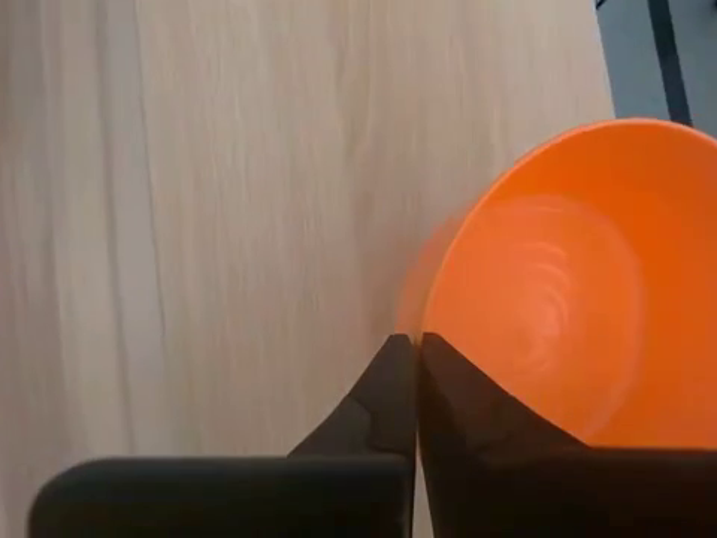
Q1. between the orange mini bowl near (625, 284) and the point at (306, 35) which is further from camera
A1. point at (306, 35)

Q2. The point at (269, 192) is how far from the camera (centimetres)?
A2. 17.7

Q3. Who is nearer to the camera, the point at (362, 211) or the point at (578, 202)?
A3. point at (578, 202)

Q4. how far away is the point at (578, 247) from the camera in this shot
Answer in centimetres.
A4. 15.1

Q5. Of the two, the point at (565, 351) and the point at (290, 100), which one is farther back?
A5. point at (290, 100)

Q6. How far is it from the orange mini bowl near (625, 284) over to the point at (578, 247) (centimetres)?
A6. 2.0

